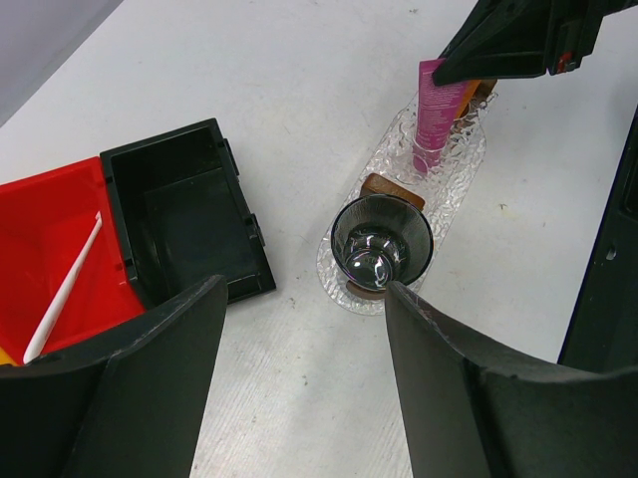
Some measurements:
Less than 17 cm between the lens and the spot at pixel (402,453)? (Y/N)
N
I'd like the distance from the camera to the spot at pixel (623,242).
about 43.5 cm
In this picture, how far from the camera is the spot at pixel (228,350)?
about 39.6 cm
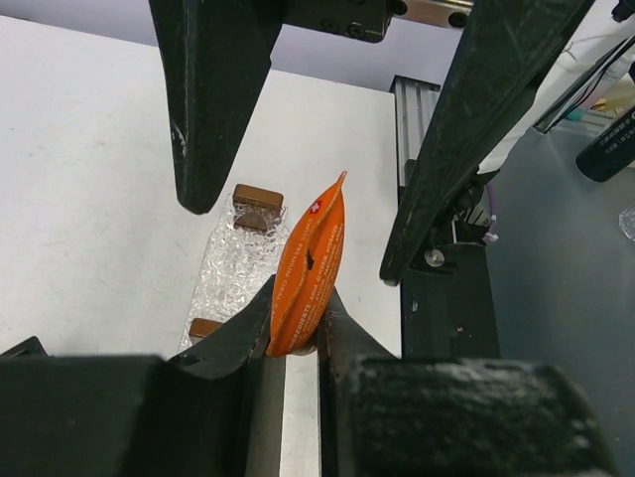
Less than 110 cm between the lens and the spot at pixel (104,320)? (Y/N)
Y
I'd like the distance from the camera to the spot at pixel (562,20).
about 7.2 cm
In this picture, how far from the camera is the spot at pixel (226,348)?
about 8.1 cm
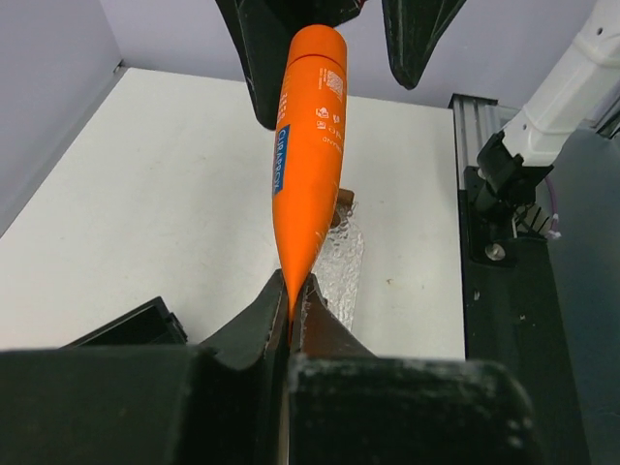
Less than 2 cm between the lens and the spot at pixel (35,361)? (Y/N)
N
I'd like the distance from the camera to the spot at pixel (592,63).
about 38.9 cm
In this picture, how far from the camera is the spot at pixel (228,298)?
about 53.4 cm
